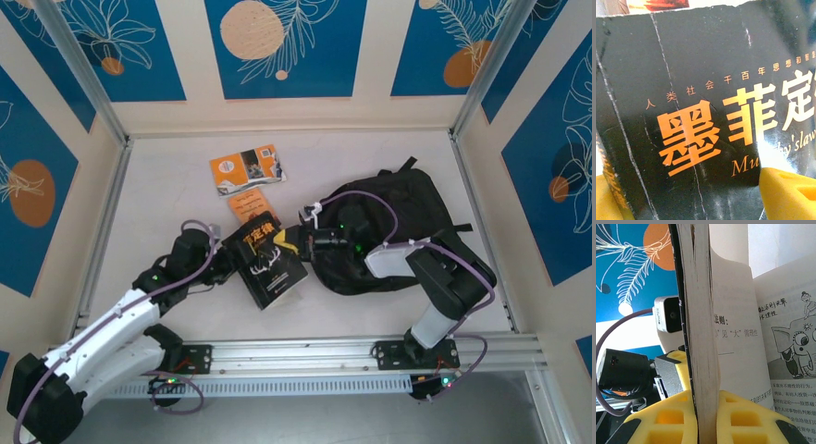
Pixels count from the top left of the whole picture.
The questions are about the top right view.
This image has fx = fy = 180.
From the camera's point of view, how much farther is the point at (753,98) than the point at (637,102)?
22 mm.
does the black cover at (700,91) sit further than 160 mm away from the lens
No.
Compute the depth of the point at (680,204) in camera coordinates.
74 mm.
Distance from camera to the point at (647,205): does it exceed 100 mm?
No.
